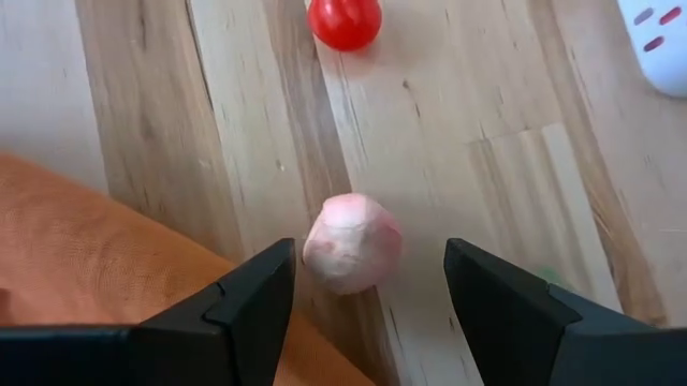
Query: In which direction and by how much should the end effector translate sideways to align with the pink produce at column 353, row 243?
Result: Left 0.8 centimeters
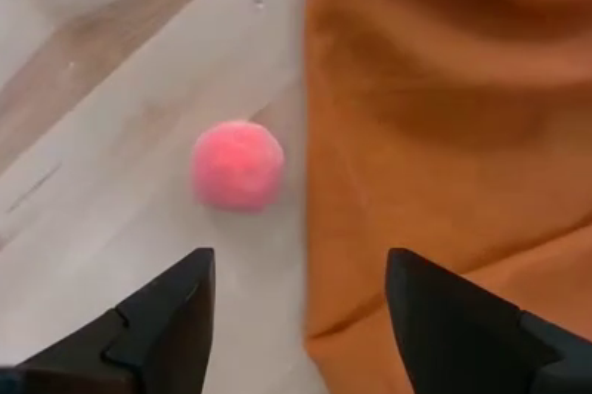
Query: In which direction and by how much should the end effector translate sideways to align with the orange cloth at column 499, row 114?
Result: Right 6.8 centimeters
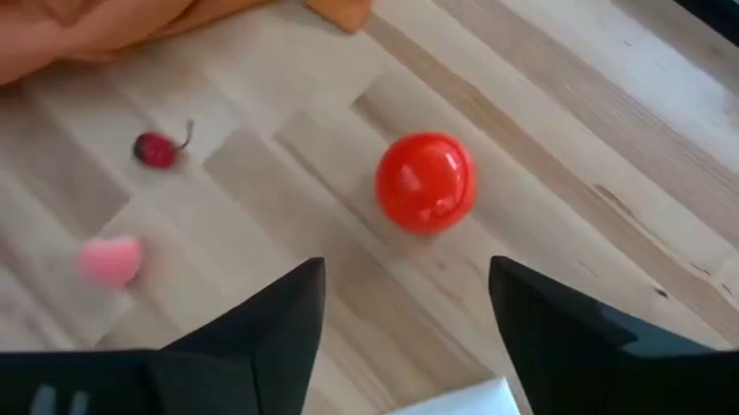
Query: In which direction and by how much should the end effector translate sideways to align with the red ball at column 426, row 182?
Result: Right 1.5 centimeters
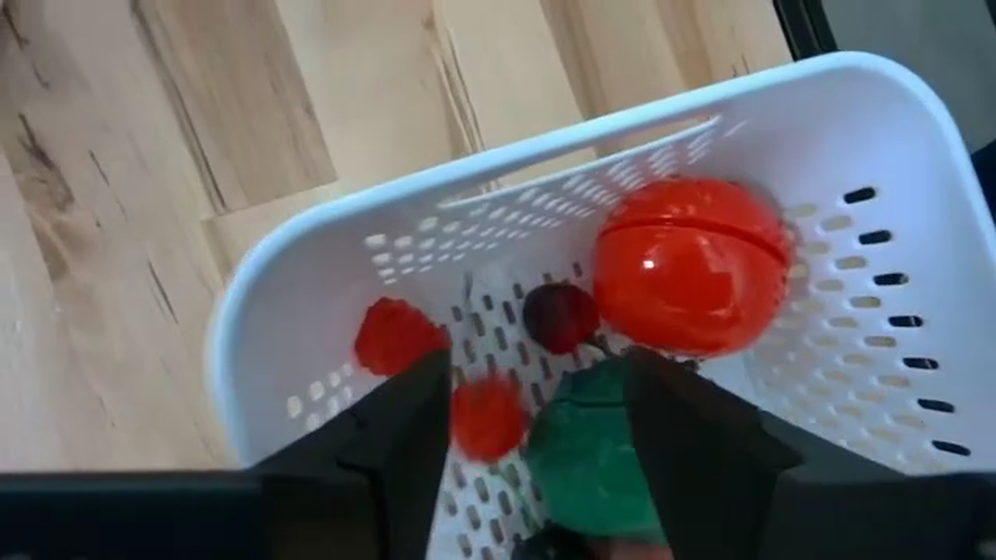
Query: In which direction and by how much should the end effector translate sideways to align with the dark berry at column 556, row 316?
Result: Right 0.7 centimeters
